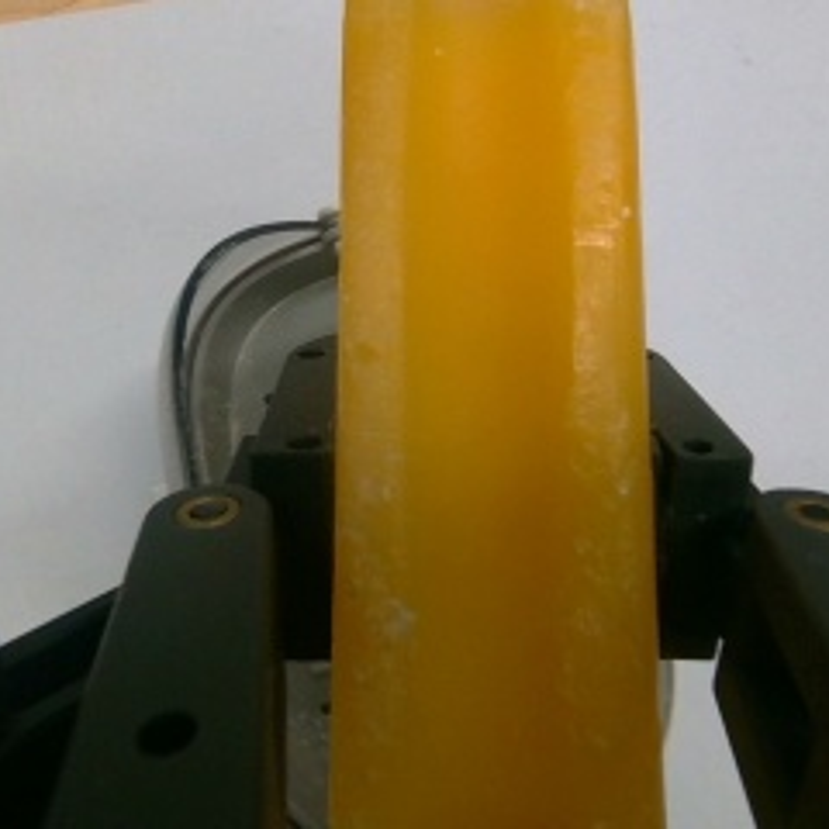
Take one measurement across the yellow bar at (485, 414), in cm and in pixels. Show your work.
Physical size ≈ 3.0 cm
Edges: (340, 414), (644, 414)
Size in pixels = 644 − 340 = 304 px
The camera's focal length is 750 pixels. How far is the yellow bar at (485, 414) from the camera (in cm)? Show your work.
Depth = focal length × physical size ÷ size in pixels = 750 × 3.0 ÷ 304 = 7.4 cm
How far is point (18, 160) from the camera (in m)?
0.188
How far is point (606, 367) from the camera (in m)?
0.074
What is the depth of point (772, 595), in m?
0.070
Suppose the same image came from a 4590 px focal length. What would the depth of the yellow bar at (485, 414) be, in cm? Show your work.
Depth = focal length × physical size ÷ size in pixels = 4590 × 3.0 ÷ 304 = 45.3 cm
